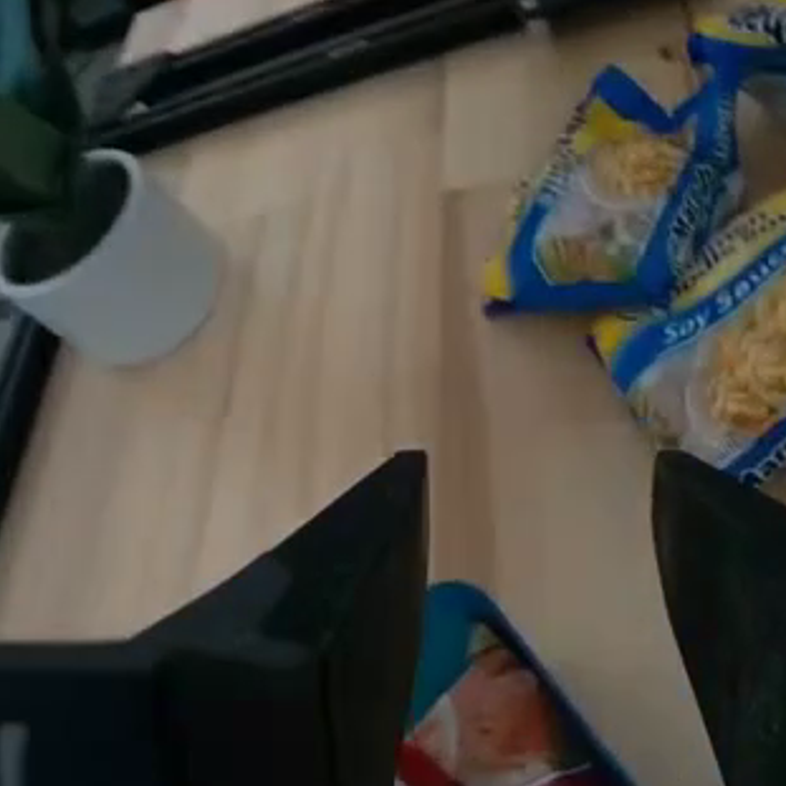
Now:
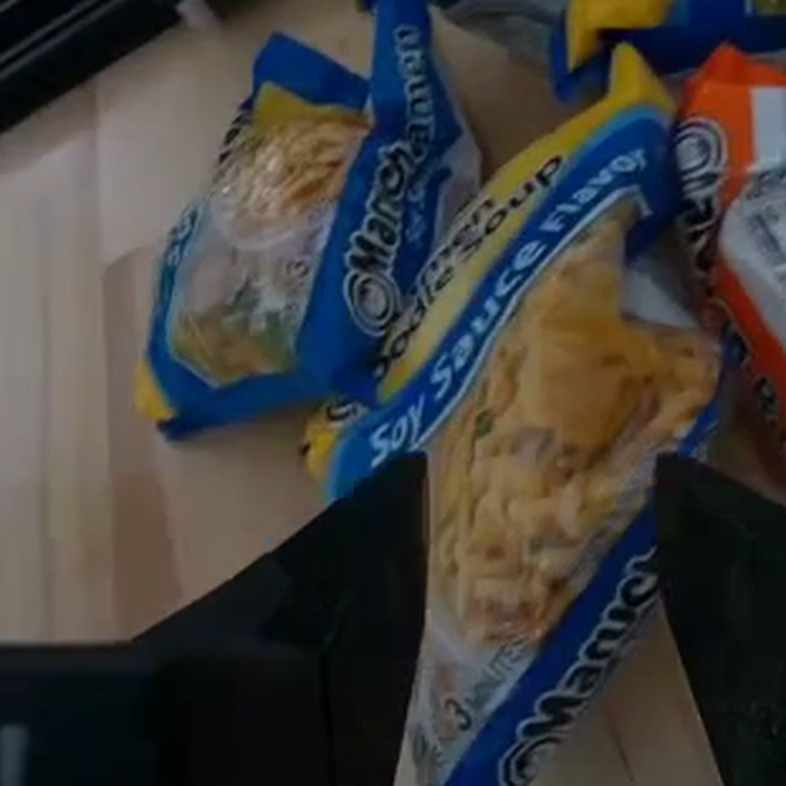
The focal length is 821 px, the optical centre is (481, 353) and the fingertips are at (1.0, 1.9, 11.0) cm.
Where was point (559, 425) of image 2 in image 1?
out of view
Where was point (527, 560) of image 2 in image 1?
[761, 395]
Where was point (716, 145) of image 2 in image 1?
out of view
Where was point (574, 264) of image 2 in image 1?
out of view
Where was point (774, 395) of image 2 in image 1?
out of view
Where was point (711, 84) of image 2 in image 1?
out of view
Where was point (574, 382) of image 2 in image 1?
out of view
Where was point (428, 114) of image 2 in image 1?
[724, 151]
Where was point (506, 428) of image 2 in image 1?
[765, 329]
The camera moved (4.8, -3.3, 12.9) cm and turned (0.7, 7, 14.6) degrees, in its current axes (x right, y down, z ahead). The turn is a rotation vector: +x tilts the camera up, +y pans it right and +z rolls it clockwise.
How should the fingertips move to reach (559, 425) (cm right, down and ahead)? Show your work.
In image 1: out of view, so can't triangulate
Depth by eye ≈ 12.5 cm
Right of the camera = (x - centre x) · depth / focal length = (559 - 481) · 12.5 / 821 = 1.2 cm
Down from the camera = (y - centre y) · depth / focal length = (425 - 353) · 12.5 / 821 = 1.1 cm
From the fingertips = (right, down, depth) - fingertips = (1.2, 1.1, 12.5) - (1.0, 1.9, 11.0) = (0.2, -0.8, 1.5) cm
Between the fingers? no
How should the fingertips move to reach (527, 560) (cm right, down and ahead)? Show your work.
In image 1: (761, 395)
Lens distortion: small
With the camera's turn undone = (761, 395) rotated by (-0.7, -7, -14.6) degrees = (657, 346)
Parallax in y = 346 - 560 = -214 px
Pixels from centre = 346 - 353 = -7 px
Depth = (focal length · move down - pixels from centre · move ahead) / parallax = (821 · (-3.3) - (-7) · 12.9) / (-214) = (-2709.3 - (-90.3)) / (-214) = -2619 / (-214) = 12.2 cm
Right of the camera = (x - centre x) · depth / focal length = (527 - 481) · 12.2 / 821 = 0.7 cm
Down from the camera = (y - centre y) · depth / focal length = (560 - 353) · 12.2 / 821 = 3.1 cm
From the fingertips = (right, down, depth) - fingertips = (0.7, 3.1, 12.2) - (1.0, 1.9, 11.0) = (-0.3, 1.2, 1.2) cm
Between the fingers? maybe
